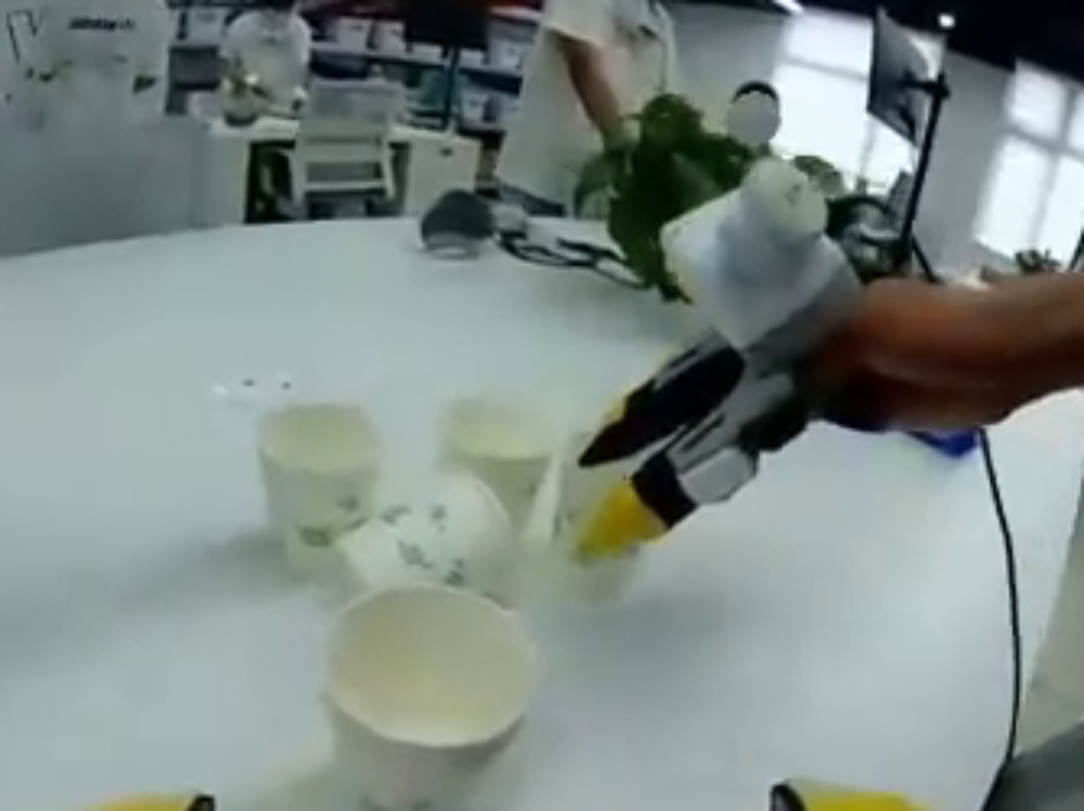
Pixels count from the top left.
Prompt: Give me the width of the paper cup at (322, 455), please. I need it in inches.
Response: 2.4 in

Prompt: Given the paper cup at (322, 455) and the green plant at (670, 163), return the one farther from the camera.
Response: the green plant

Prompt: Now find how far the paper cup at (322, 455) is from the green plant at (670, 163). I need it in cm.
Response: 60.4 cm

